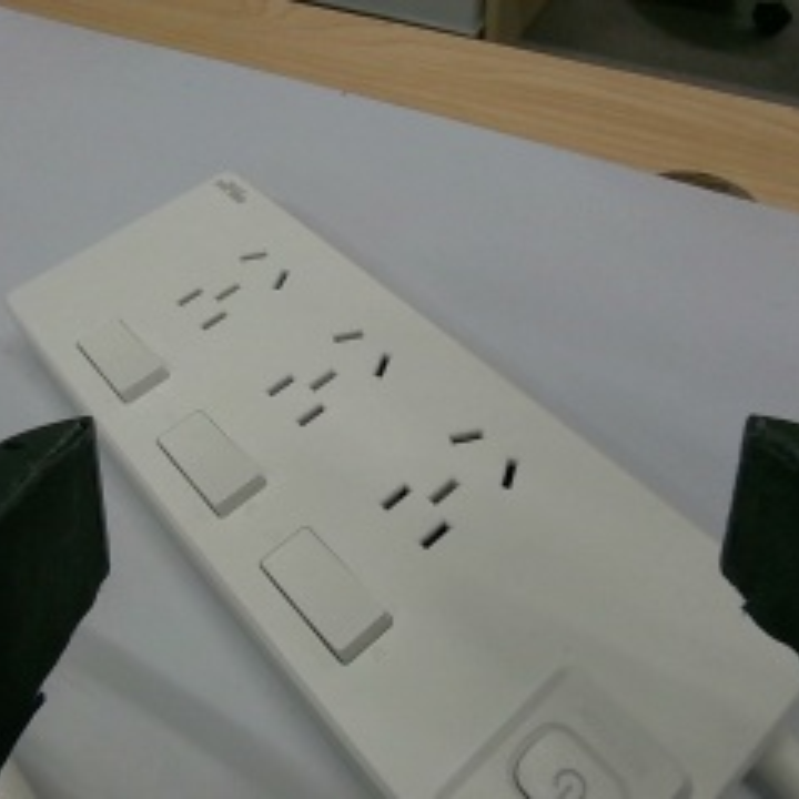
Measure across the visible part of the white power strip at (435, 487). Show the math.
Actual size ≈ 8.4 cm
Endpoints: (258, 630), (538, 405)
Apparent size = √((538 − 258)² + (630 − 405)²) = 359 px
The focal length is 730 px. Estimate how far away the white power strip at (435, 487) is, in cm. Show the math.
Depth = focal length × actual size / apparent size = 730 × 8.4 / 359 = 17.1 cm
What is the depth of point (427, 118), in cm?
29.3
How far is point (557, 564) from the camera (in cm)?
15.3
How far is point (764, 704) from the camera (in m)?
0.134
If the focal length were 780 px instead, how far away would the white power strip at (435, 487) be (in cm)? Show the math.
Depth = focal length × actual size / apparent size = 780 × 8.4 / 359 = 18.3 cm
